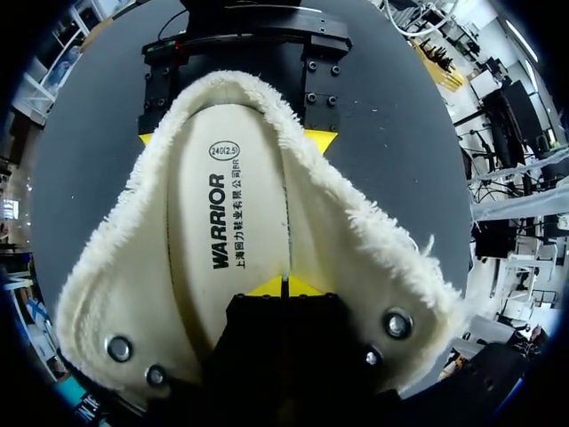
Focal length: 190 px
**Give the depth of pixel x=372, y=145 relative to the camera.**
About 13.4 cm.

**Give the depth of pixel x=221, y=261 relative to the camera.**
About 9.7 cm.

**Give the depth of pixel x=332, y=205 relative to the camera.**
About 6.8 cm.

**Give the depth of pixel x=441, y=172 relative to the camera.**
About 14.6 cm.

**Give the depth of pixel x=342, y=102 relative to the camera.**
About 13.4 cm.

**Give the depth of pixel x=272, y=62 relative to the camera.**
About 12.8 cm.

